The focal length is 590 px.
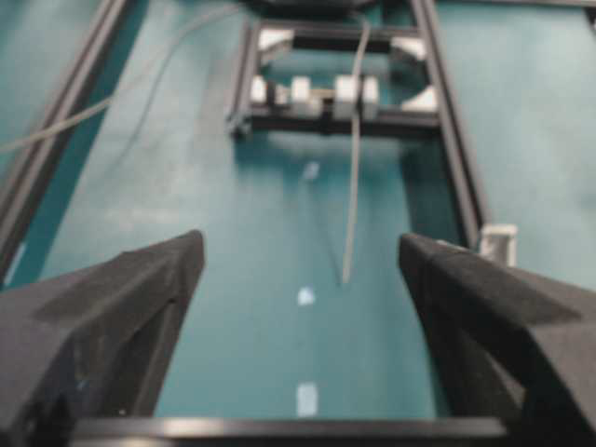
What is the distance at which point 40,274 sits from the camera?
38.0cm

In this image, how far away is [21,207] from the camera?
0.389 meters

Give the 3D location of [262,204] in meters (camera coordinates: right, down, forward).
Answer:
(-0.019, -0.011, 0.436)

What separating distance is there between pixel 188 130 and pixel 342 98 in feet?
0.438

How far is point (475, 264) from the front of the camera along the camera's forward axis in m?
0.126

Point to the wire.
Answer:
(354, 186)

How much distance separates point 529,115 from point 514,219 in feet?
0.462

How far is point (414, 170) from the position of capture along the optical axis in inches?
18.49

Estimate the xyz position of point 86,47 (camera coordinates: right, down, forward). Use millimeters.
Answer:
(-183, -156, 532)

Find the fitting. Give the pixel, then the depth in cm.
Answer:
(500, 245), 34.7 cm

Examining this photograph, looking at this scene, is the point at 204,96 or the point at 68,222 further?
the point at 204,96

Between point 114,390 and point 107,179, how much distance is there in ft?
1.154

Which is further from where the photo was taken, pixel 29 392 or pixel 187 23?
pixel 187 23

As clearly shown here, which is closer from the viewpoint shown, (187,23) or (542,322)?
(542,322)

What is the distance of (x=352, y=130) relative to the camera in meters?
0.464

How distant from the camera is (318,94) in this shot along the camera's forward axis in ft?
1.513

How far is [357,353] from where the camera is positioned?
0.352 m

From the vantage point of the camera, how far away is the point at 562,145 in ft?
1.649

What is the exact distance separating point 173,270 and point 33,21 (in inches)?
22.67
